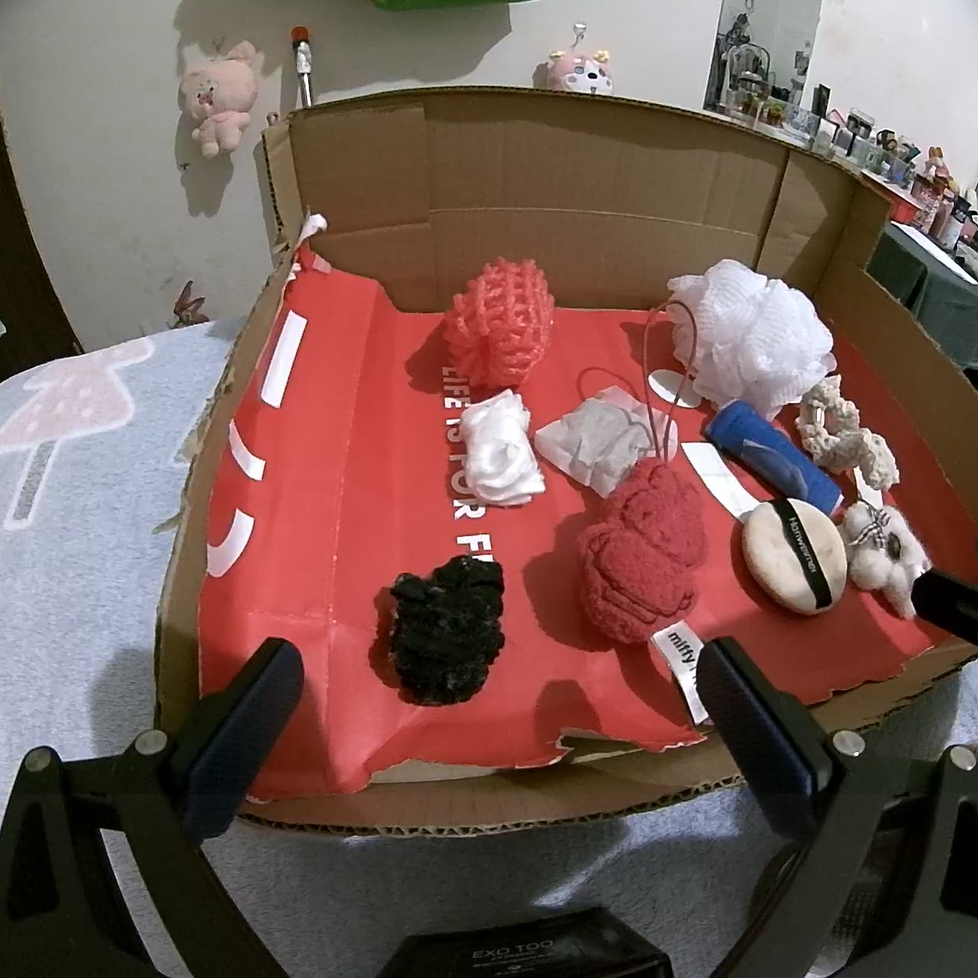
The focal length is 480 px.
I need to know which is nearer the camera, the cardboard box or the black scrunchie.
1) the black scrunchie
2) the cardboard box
1
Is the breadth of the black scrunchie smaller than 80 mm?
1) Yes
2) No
1
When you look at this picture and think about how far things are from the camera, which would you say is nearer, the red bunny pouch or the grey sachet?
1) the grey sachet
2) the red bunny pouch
2
